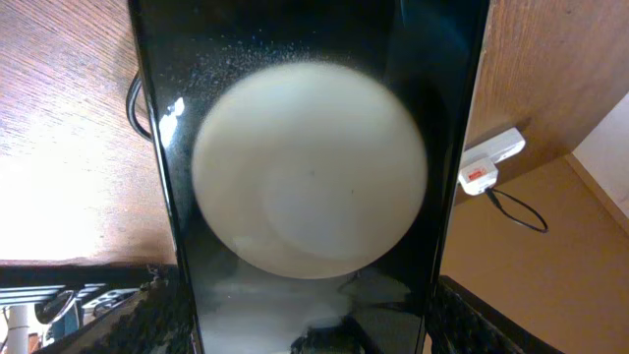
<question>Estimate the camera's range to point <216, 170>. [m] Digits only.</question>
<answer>0.075</answer>
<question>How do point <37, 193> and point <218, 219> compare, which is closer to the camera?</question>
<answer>point <218, 219></answer>
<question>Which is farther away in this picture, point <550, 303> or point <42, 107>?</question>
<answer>point <550, 303></answer>
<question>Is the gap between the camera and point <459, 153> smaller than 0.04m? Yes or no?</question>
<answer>no</answer>
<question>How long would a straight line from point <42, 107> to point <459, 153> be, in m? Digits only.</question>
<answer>0.211</answer>
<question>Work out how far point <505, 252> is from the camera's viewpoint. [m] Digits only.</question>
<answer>0.784</answer>
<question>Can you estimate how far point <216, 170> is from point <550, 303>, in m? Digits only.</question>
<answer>0.897</answer>
